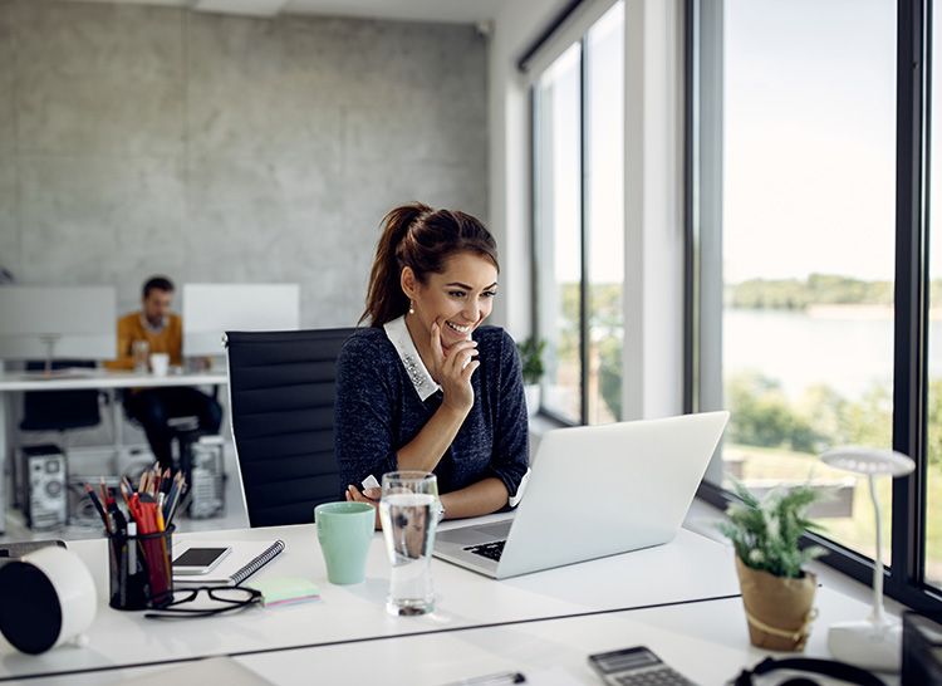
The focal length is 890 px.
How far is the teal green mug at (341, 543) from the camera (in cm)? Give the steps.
Opposite edges: (344, 501), (344, 585)
Real size parallel to the image plane ≈ 11.6 cm
Size in the image = 585 − 501 = 84 px
Distance from the camera = focal length × real size ÷ size in the image = 890 × 11.6 ÷ 84 = 122.9 cm
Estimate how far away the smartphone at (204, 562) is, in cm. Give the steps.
Opposite edges: (173, 561), (223, 560)
Real size parallel to the image plane ≈ 7.4 cm
Size in the image = √((223 − 173)² + (561 − 560)²) = 50 px
Distance from the camera = focal length × real size ÷ size in the image = 890 × 7.4 ÷ 50 = 131.7 cm
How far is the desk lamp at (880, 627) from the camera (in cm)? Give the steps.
Opposite edges: (868, 447), (852, 665)
Real size parallel to the image plane ≈ 24.2 cm
Size in the image = √((868 − 852)² + (665 − 447)²) = 219 px
Distance from the camera = focal length × real size ÷ size in the image = 890 × 24.2 ÷ 219 = 98.3 cm
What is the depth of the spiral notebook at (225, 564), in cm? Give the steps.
Opposite edges: (173, 560), (277, 556)
Real size parallel to the image plane ≈ 15.5 cm
Size in the image = √((277 − 173)² + (560 − 556)²) = 104 px
Distance from the camera = focal length × real size ÷ size in the image = 890 × 15.5 ÷ 104 = 132.6 cm
